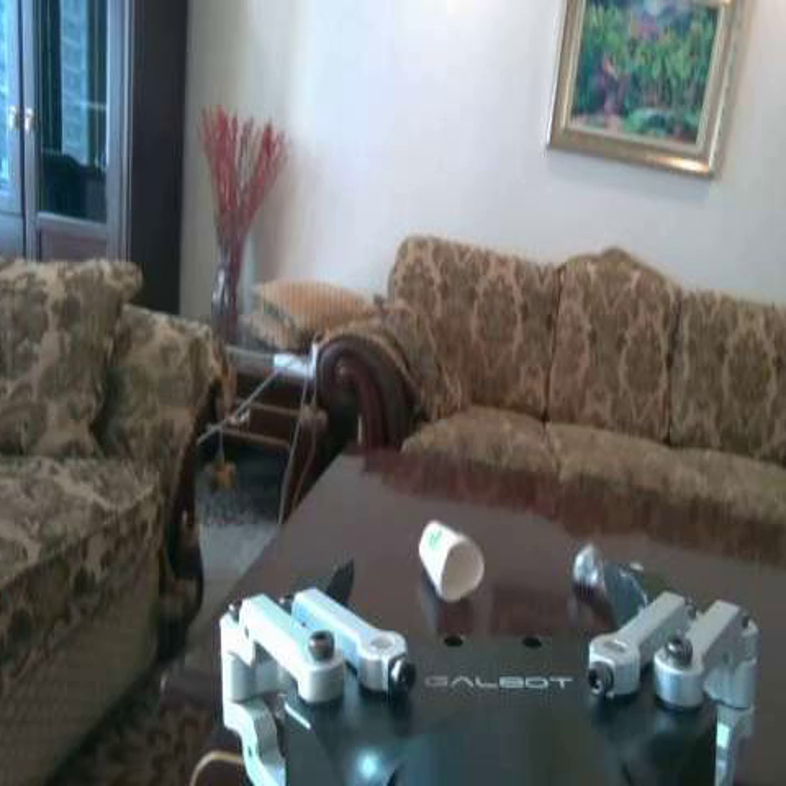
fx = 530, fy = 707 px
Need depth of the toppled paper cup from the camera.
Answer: 0.82 metres
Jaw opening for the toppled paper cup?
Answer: 0.08 metres
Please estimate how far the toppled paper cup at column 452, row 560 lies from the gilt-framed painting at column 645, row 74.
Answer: 2.33 metres
